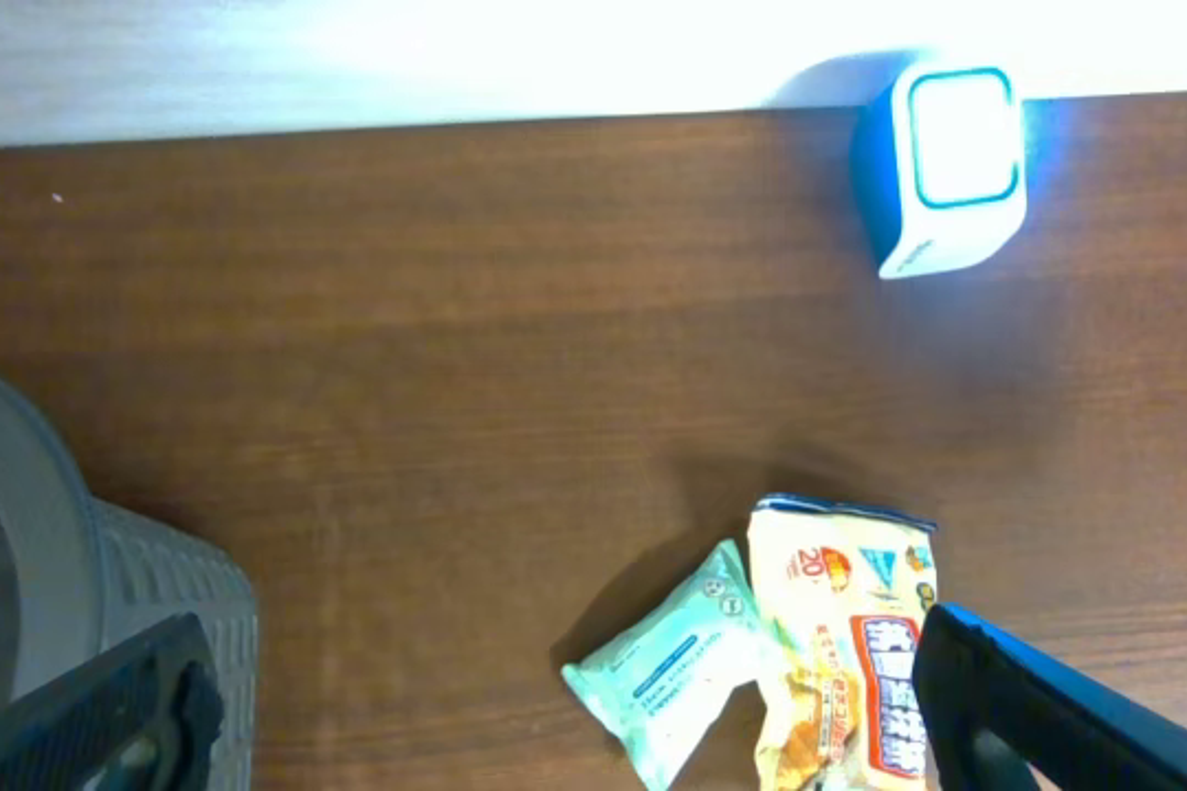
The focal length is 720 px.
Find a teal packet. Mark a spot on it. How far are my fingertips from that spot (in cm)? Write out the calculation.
Where the fingertips would meet: pixel (564, 650), depth ~ 9.5 cm
Teal packet: pixel (658, 680), depth ~ 41.5 cm
Ahead = object depth - fingertip depth = 41.5 - 9.5 = 32.0 cm
Right of the fingertips ~ 5.2 cm
Down from the fingertips ~ 13.1 cm
Total distance = sqrt(ahead**2 + right**2 + down**2) = sqrt(32.0**2 + 5.2**2 + 13.1**2) = 35.0 cm
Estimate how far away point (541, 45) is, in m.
0.450
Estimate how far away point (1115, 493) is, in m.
0.490
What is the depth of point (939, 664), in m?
0.089
